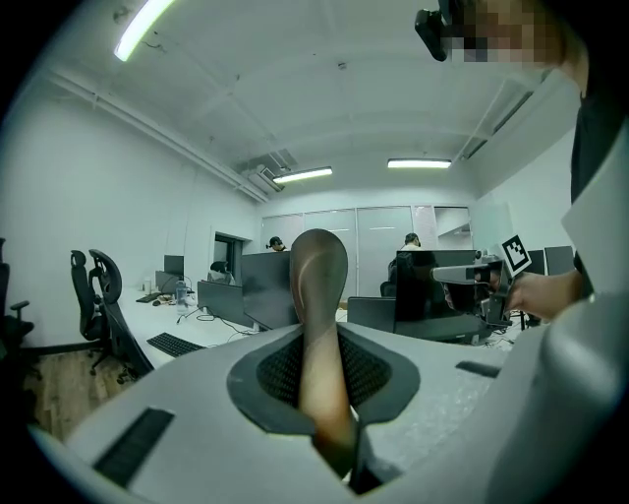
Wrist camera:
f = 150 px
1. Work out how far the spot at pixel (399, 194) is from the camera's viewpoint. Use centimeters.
around 288.0 cm
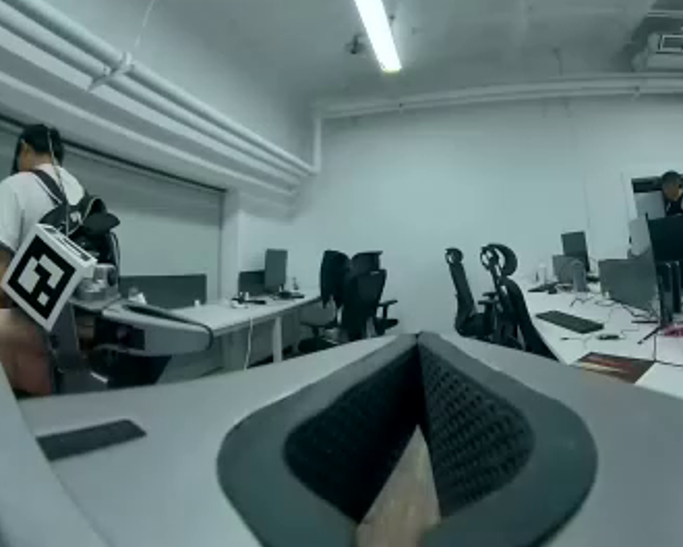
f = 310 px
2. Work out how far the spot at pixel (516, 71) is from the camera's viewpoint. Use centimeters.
around 279.6 cm
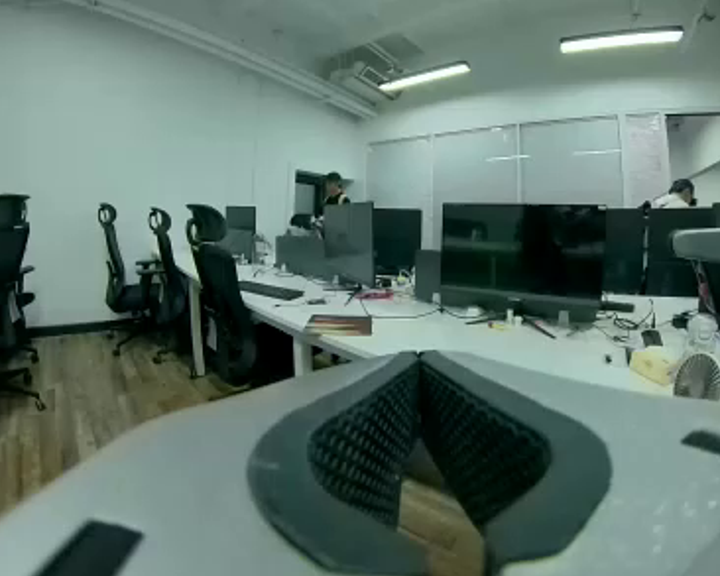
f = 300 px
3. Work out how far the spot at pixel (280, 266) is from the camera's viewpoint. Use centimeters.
around 220.2 cm
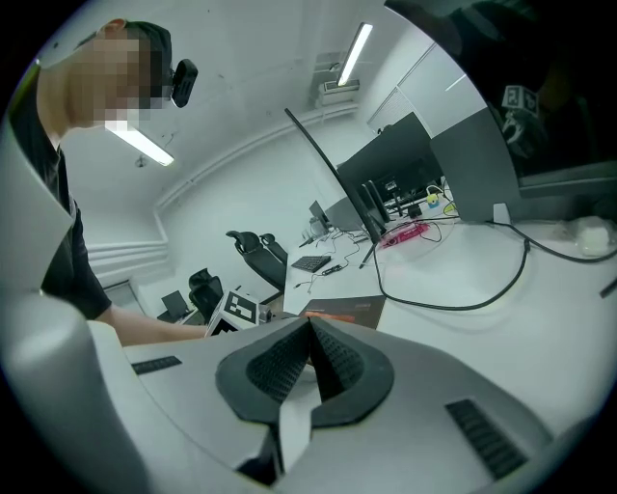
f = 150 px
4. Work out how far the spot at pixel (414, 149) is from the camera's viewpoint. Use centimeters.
around 58.2 cm
